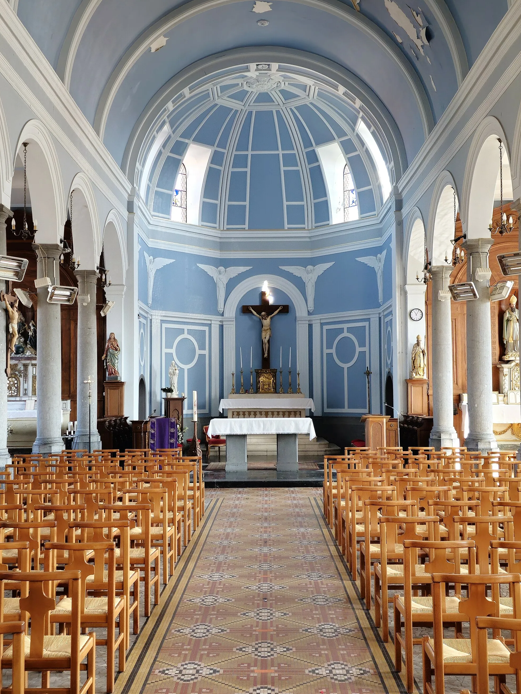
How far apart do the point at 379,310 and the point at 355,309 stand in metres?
1.01

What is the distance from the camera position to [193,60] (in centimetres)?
1625

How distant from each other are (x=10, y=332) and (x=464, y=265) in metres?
11.2

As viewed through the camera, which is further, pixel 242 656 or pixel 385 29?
pixel 385 29

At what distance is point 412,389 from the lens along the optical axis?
1606cm

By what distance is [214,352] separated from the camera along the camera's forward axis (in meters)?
21.9

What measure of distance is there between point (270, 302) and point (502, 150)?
11992 millimetres

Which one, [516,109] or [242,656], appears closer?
[242,656]

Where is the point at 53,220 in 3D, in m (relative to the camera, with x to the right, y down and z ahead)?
(-3.52, -2.15, 11.22)

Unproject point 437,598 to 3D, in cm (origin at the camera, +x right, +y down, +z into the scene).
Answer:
(83, 118, 311)

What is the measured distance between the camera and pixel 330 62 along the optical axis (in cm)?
1632

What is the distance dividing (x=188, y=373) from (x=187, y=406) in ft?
3.67

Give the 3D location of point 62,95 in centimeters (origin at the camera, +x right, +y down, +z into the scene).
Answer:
(-331, -421, 1109)

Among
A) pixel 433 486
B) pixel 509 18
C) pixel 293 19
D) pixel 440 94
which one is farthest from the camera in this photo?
pixel 293 19

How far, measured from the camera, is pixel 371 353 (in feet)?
66.7

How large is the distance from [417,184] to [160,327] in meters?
9.31

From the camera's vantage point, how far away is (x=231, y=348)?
22.0 m

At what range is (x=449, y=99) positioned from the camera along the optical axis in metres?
12.3

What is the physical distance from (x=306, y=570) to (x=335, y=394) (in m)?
14.6

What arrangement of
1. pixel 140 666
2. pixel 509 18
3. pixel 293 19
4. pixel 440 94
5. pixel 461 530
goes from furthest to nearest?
1. pixel 293 19
2. pixel 440 94
3. pixel 509 18
4. pixel 461 530
5. pixel 140 666

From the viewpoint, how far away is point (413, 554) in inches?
169

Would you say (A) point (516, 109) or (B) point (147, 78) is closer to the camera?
(A) point (516, 109)

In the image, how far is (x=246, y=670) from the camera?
13.7 feet
